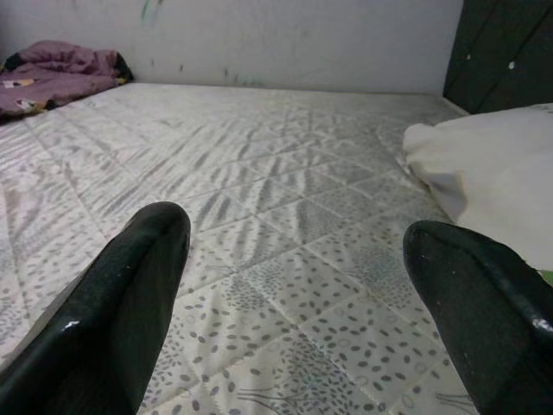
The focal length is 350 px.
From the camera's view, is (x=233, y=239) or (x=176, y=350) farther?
(x=233, y=239)

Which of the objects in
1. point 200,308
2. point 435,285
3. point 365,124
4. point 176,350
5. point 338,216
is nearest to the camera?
point 435,285

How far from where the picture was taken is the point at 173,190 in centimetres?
57.5

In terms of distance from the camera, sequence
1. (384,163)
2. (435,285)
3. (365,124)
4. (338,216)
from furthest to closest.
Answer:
(365,124)
(384,163)
(338,216)
(435,285)

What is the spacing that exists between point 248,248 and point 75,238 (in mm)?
224

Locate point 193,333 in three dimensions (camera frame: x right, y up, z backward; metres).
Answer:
(-0.078, -0.116, -0.321)

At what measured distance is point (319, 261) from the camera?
422 mm

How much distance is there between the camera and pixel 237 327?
32.9cm

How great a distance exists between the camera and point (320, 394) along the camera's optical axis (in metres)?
0.27

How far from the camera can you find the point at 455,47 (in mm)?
1209

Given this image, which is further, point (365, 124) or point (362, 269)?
point (365, 124)

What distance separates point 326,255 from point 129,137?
59.3 cm

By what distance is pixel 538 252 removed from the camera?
302mm

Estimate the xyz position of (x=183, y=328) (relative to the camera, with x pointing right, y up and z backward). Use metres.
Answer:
(-0.088, -0.113, -0.326)

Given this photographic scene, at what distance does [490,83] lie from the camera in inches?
38.13

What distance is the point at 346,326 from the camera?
1.105ft

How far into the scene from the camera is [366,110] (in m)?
1.11

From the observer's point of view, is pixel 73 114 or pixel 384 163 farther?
pixel 73 114

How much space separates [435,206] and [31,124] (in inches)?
37.83

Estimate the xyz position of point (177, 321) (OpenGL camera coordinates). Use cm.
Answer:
(-9.6, -10.9, -33.3)

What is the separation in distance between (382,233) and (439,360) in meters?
0.20

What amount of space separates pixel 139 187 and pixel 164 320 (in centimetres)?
54.4

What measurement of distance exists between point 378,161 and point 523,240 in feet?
1.39
